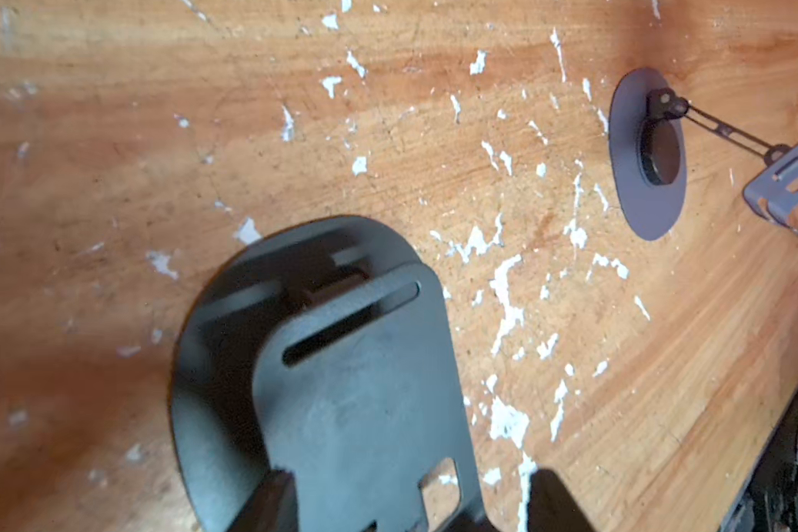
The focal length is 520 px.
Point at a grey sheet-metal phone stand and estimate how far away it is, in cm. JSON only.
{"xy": [315, 363], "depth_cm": 11.6}
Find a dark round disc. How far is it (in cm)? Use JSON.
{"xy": [653, 195], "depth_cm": 27.2}
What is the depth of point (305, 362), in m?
0.115
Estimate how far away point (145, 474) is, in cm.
11.2
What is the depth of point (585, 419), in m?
0.223
